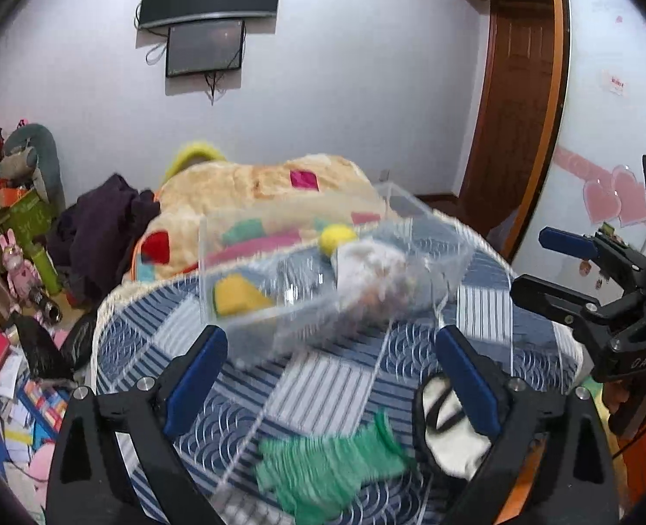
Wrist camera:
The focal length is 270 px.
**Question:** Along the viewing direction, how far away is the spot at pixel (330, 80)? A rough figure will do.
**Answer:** around 52 inches

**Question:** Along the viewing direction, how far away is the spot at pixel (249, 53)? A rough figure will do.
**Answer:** around 42 inches

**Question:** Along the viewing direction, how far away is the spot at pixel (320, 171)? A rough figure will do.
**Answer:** around 32 inches

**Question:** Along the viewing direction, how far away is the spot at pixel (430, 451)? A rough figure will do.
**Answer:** around 6 inches

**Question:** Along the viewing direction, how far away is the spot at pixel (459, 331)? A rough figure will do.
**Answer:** around 4 inches

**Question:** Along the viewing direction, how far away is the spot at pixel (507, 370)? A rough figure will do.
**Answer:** around 8 inches

